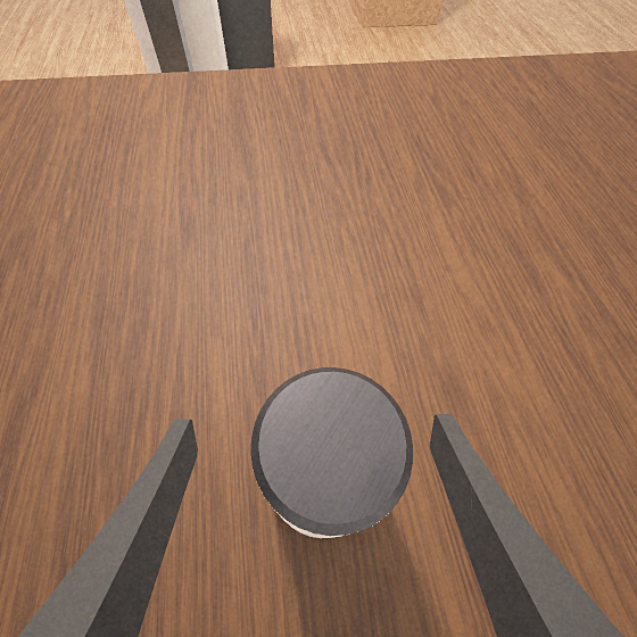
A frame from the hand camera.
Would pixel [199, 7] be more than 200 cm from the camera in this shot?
No
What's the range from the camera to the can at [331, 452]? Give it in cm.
I'd say 16.4 cm.
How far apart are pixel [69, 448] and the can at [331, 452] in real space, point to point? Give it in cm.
Approximately 21.2 cm.
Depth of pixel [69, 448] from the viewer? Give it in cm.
The depth is 26.5 cm.
